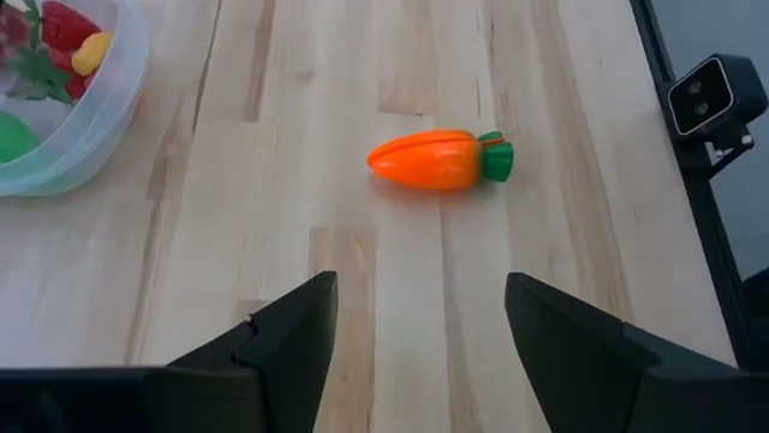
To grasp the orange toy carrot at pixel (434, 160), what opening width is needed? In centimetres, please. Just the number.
3.7
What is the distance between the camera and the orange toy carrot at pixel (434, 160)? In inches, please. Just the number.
9.5
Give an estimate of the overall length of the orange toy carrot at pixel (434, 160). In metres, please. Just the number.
0.092
